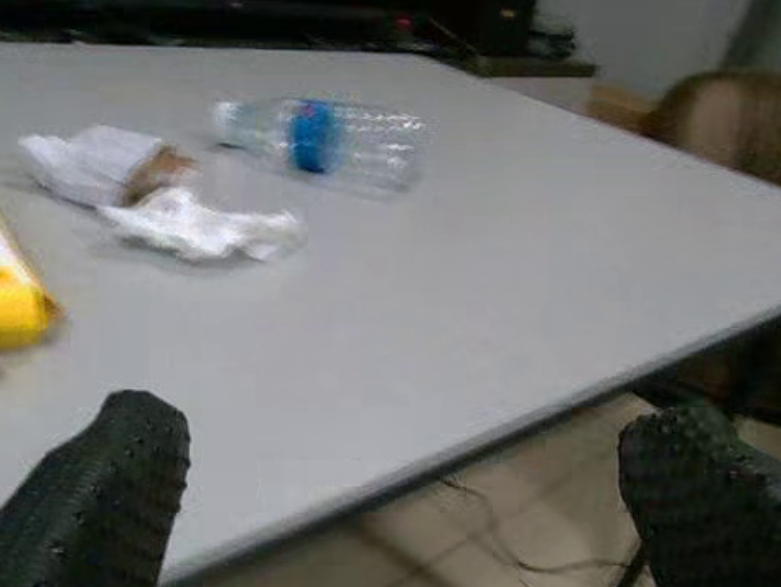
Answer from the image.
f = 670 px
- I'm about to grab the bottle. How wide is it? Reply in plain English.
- Close to 1.9 in.
